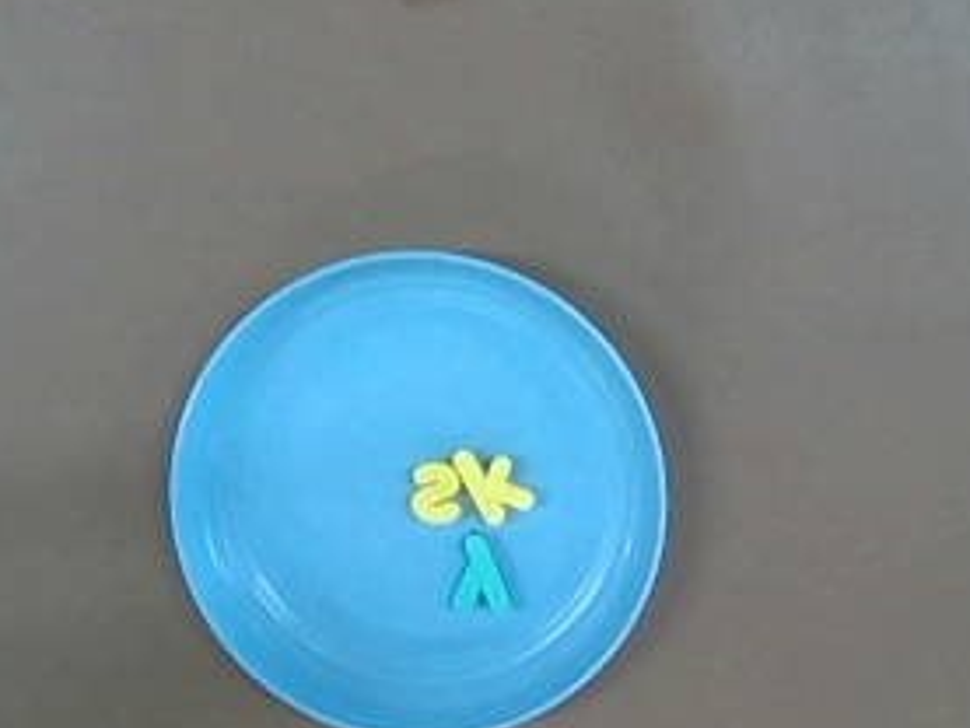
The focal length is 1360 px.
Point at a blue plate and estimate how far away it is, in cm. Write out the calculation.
Pixel: (418, 456)
Edges: (173, 497), (667, 497)
Size in the image = 667 - 173 = 494 px
Actual size ~ 19.7 cm
Distance from the camera = focal length * actual size / size in the image = 1360 * 19.7 / 494 = 54.2 cm
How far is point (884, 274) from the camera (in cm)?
53.8
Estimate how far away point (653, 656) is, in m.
0.560
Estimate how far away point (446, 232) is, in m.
0.549
